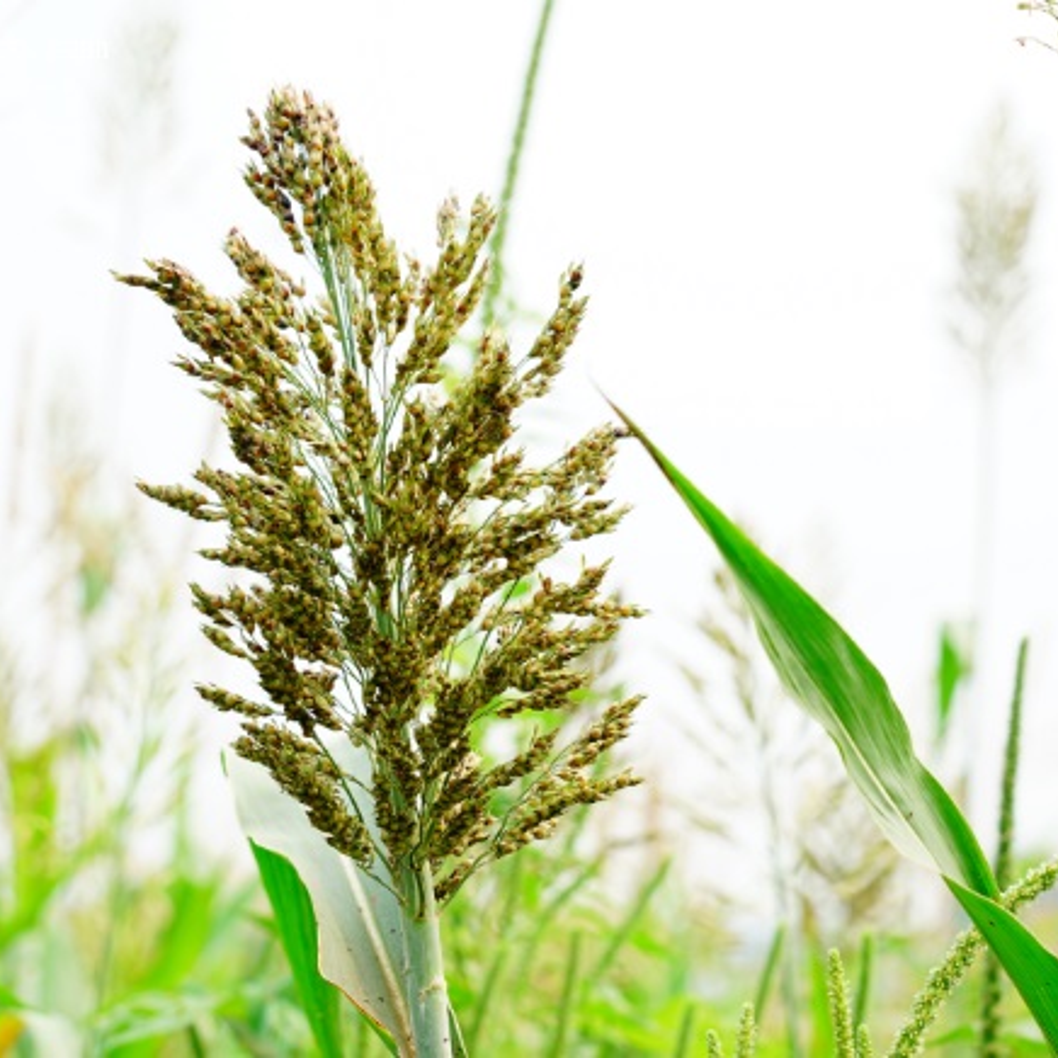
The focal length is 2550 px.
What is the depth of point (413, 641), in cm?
80.8
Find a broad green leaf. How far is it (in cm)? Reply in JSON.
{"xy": [843, 700], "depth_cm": 83.9}
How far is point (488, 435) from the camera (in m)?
0.810
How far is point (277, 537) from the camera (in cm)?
81.1
